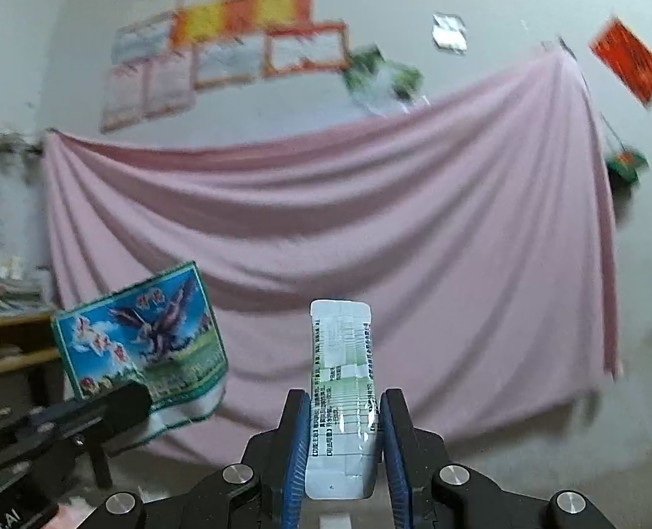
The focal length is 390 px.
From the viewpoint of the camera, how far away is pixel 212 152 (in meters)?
1.108

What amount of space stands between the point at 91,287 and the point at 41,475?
121.3cm

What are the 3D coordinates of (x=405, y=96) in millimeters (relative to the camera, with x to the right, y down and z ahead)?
(243, -531, 1119)

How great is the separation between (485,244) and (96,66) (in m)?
1.619

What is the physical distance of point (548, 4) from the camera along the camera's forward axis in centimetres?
107.5

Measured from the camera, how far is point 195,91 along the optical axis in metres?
1.196

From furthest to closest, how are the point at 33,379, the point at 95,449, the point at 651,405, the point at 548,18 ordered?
1. the point at 33,379
2. the point at 548,18
3. the point at 651,405
4. the point at 95,449

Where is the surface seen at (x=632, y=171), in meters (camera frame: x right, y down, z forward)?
(0.956, -0.320, 0.916)

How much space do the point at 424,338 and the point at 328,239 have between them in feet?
1.248

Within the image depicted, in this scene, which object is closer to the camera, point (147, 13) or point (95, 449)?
point (95, 449)

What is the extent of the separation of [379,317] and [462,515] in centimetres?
100.0

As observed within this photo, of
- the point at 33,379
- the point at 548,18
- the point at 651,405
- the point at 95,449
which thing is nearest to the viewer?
the point at 95,449

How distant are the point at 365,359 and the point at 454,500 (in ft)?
0.215

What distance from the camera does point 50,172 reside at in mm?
1118

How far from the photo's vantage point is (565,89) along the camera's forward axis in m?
1.003

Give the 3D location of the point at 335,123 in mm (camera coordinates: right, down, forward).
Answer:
(27, -435, 1138)

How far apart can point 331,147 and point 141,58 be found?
0.884 m

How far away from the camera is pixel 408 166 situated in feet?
3.477

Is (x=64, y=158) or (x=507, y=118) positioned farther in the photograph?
(x=64, y=158)

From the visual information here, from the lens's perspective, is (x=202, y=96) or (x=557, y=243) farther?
(x=202, y=96)

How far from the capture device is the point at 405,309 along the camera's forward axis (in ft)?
3.431

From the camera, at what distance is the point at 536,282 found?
3.229 feet

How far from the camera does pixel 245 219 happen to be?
1099 mm
